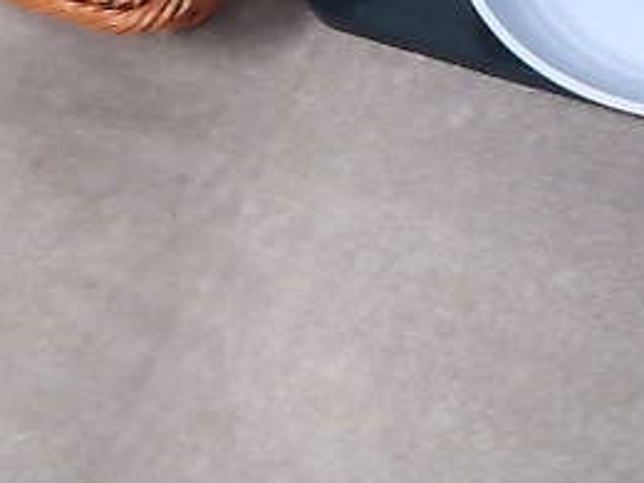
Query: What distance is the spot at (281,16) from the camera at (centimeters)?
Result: 45.0 cm.
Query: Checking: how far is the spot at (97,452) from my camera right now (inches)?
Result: 15.9 in.
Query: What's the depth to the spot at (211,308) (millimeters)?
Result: 411 mm.
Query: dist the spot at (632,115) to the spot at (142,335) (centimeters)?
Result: 18.5 cm.
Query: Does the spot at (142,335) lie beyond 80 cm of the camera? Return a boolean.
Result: False
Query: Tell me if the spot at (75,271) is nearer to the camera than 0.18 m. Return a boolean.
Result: False
